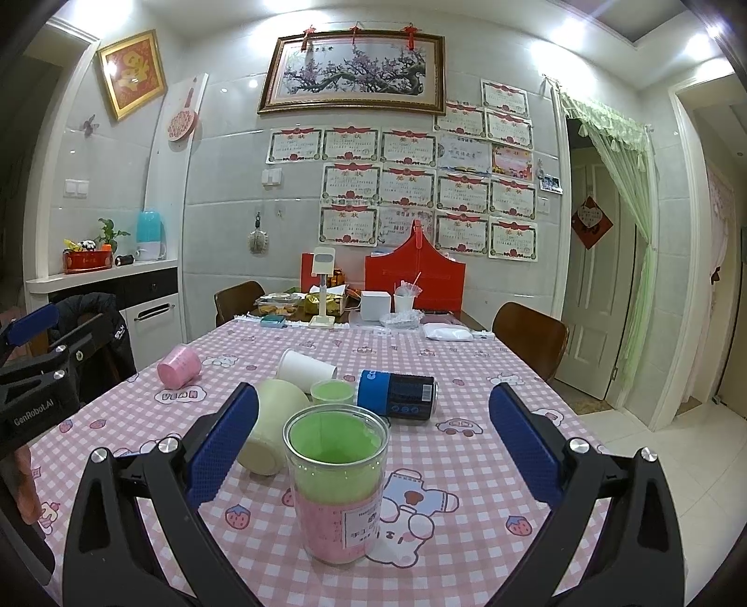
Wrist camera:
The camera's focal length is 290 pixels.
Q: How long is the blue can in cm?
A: Maybe 11.0 cm.
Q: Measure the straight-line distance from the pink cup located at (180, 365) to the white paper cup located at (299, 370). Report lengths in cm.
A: approx 21.6 cm
